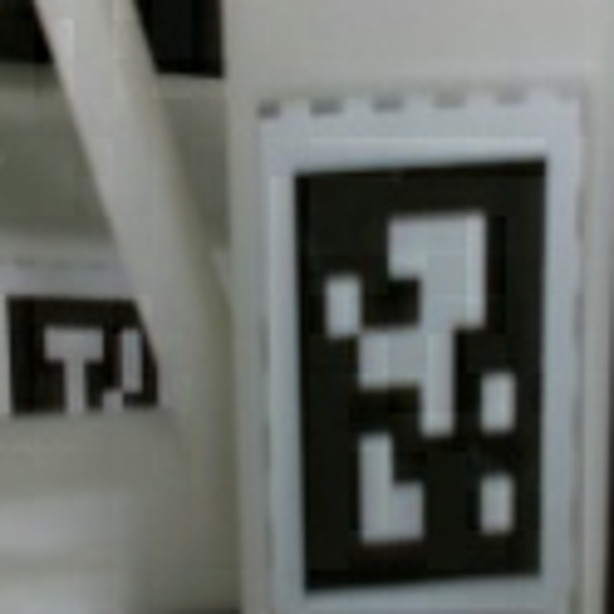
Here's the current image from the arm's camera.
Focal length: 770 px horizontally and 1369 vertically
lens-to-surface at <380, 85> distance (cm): 6.7
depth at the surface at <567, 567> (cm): 7.3
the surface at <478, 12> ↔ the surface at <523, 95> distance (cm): 0.6
